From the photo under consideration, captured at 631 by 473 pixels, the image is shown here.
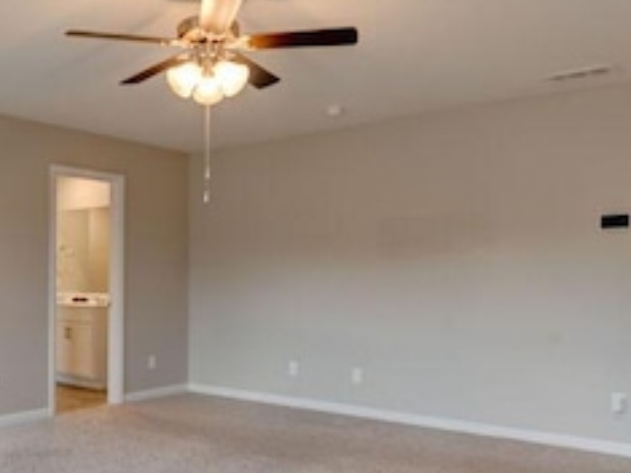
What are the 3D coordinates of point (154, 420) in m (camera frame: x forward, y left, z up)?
(5.48, 1.35, -1.51)

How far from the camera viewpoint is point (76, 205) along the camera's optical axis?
24.7 feet

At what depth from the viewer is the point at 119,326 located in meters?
6.19

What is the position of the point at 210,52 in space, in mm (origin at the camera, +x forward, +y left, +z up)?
(3050, 489, 805)

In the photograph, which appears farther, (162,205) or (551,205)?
(162,205)

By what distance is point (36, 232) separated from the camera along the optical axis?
17.6 ft

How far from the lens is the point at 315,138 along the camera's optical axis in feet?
21.2

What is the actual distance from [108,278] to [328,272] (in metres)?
2.17

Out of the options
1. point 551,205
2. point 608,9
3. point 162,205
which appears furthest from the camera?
point 162,205

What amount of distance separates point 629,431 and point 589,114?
2173 mm

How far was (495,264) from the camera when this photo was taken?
568 cm

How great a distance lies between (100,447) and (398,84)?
3215 mm

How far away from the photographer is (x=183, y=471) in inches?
163

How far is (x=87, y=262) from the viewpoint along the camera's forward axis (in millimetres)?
7498

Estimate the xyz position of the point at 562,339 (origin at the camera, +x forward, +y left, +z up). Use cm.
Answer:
(543, -165, -75)

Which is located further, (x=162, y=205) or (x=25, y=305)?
(x=162, y=205)

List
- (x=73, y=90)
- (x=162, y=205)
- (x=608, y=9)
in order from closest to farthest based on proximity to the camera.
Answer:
(x=608, y=9)
(x=73, y=90)
(x=162, y=205)

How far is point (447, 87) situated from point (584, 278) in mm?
1645

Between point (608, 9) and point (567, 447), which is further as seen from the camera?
point (567, 447)

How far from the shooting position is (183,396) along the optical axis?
6636 millimetres

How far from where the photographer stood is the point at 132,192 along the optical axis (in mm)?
6382

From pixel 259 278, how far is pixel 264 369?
0.88 metres

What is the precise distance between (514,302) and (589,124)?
4.40 feet
